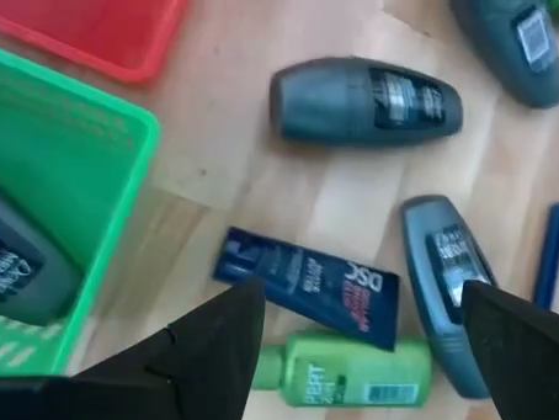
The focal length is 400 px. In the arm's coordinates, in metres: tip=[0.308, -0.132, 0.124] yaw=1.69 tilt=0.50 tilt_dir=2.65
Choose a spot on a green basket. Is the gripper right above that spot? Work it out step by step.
Green basket: pixel (58, 142)
Spot straight below the gripper: (291, 274)
Offset right in the picture: about -0.112 m
Offset up in the picture: about 0.064 m
Picture right, in the arm's axes = (cos(yaw), sin(yaw)) = (cos(1.69), sin(1.69)) = (-0.119, 0.993)
Picture up, in the arm's axes = (-sin(yaw), cos(yaw)) = (-0.993, -0.119)
Move = offset right * picture right + offset up * picture up = -0.112 * (-0.119, 0.993) + 0.064 * (-0.993, -0.119) = (-0.050, -0.119) m
New position = tip + move = (0.308, -0.132) + (-0.050, -0.119) = (0.258, -0.251) m
Length of the move = sqrt((-0.050)^2 + (-0.119)^2) = 0.129 m
Lined up (within 0.02 m)? 0.129 >= 0.02, so no
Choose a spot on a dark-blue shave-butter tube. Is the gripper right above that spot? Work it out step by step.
Dark-blue shave-butter tube: pixel (337, 291)
Spot straight below the gripper: (291, 274)
Offset right in the picture: about 0.025 m
Offset up in the picture: about -0.010 m
Picture right, in the arm's axes = (cos(yaw), sin(yaw)) = (cos(1.69), sin(1.69)) = (-0.119, 0.993)
Picture up, in the arm's axes = (-sin(yaw), cos(yaw)) = (-0.993, -0.119)
Move = offset right * picture right + offset up * picture up = 0.025 * (-0.119, 0.993) + (-0.010) * (-0.993, -0.119) = (0.007, 0.026) m
New position = tip + move = (0.308, -0.132) + (0.007, 0.026) = (0.315, -0.106) m
Length of the move = sqrt(0.007^2 + 0.026^2) = 0.027 m
Lined up (within 0.02 m)? 0.027 >= 0.02, so no
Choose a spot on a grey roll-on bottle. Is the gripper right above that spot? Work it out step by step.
Grey roll-on bottle: pixel (347, 100)
Spot straight below the gripper: (291, 274)
Offset right in the picture: about 0.020 m
Offset up in the picture: about 0.082 m
Picture right, in the arm's axes = (cos(yaw), sin(yaw)) = (cos(1.69), sin(1.69)) = (-0.119, 0.993)
Picture up, in the arm's axes = (-sin(yaw), cos(yaw)) = (-0.993, -0.119)
Move = offset right * picture right + offset up * picture up = 0.020 * (-0.119, 0.993) + 0.082 * (-0.993, -0.119) = (-0.084, 0.010) m
New position = tip + move = (0.308, -0.132) + (-0.084, 0.010) = (0.224, -0.122) m
Length of the move = sqrt((-0.084)^2 + 0.010^2) = 0.085 m
Lined up (within 0.02 m)? 0.085 >= 0.02, so no
